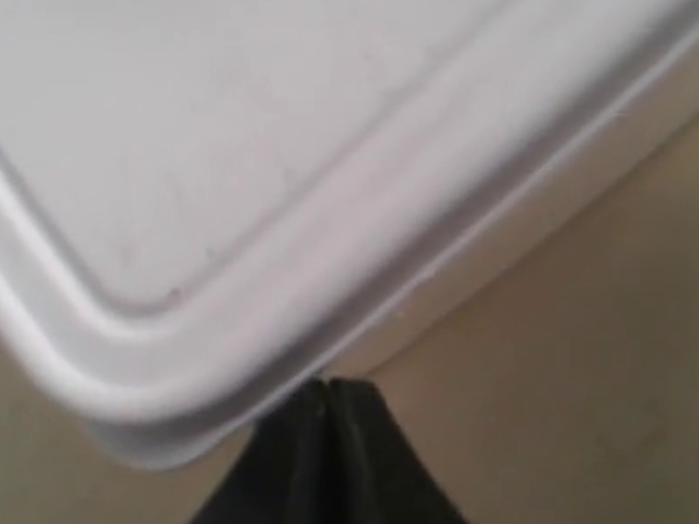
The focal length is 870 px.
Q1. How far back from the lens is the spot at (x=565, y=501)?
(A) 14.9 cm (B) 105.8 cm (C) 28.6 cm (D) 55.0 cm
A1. A

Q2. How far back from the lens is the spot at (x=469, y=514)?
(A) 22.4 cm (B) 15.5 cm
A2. B

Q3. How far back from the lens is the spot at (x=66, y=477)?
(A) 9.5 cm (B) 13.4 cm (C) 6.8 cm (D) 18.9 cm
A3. D

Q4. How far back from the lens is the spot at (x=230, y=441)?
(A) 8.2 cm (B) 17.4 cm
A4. B

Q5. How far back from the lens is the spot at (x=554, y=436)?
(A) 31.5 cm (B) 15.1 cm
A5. B

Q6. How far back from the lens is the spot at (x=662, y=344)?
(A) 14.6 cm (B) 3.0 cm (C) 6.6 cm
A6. A

